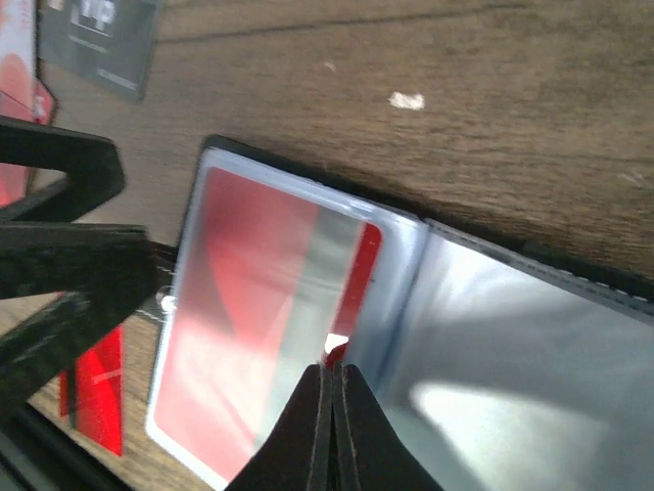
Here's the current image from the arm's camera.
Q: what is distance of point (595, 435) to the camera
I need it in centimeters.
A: 7.0
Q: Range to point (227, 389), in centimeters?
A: 11.1
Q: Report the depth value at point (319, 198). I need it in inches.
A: 3.7
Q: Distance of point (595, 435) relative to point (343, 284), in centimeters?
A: 5.5
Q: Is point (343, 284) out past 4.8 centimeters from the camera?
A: Yes.
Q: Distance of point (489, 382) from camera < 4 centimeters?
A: No.
